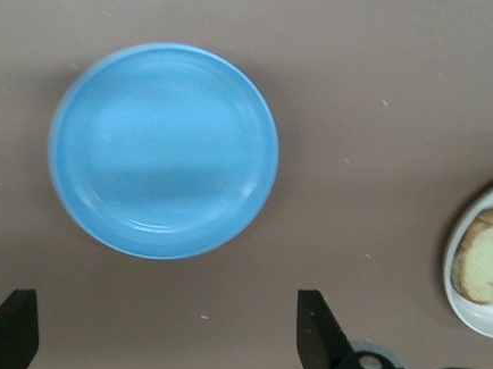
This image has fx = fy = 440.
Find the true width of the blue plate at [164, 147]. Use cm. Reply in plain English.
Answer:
The physical width of the blue plate at [164, 147] comes out to 20.3 cm.
